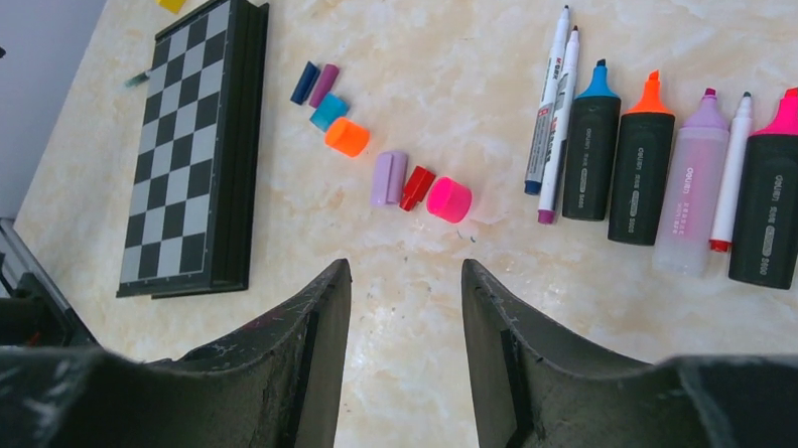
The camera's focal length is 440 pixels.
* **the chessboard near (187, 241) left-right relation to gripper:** left
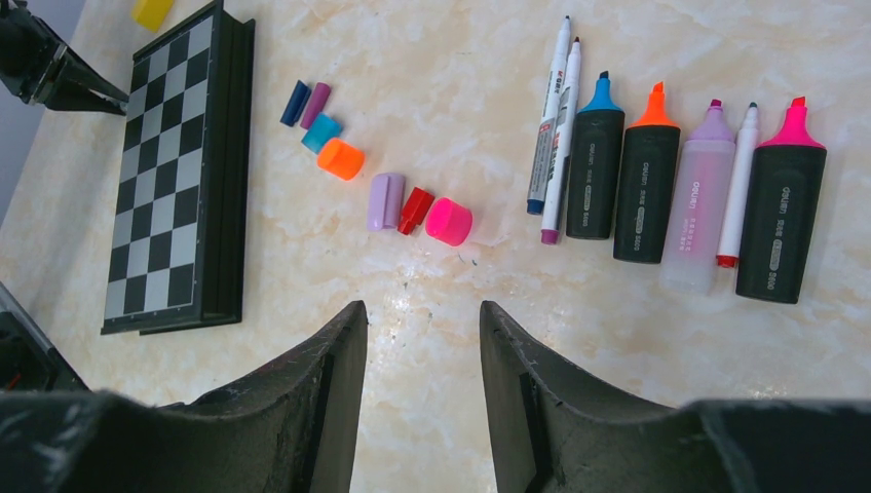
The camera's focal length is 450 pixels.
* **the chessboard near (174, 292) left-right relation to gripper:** left
